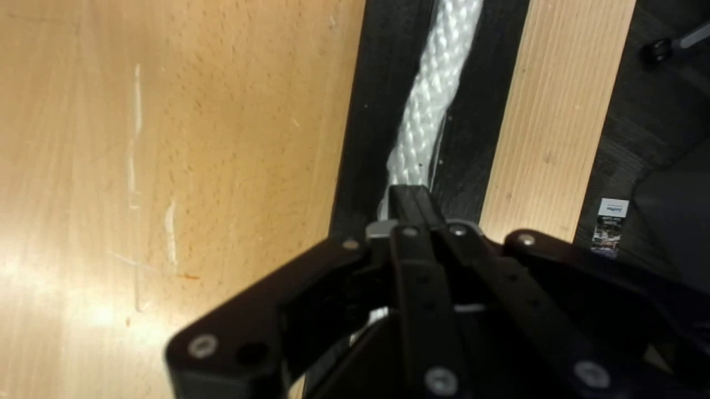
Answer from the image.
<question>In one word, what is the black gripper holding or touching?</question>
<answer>Rope</answer>
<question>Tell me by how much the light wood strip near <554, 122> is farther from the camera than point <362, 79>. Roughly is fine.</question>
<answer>Just about 7 cm.</answer>
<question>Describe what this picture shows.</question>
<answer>A black gripper is at a white braided rope lying along a dark strip between a scratched wooden surface and a narrower strip of light wood.</answer>
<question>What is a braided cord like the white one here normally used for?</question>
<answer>It is normally used for tying, pulling or securing things.</answer>
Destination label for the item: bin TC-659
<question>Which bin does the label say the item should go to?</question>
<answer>Bin TC-659</answer>
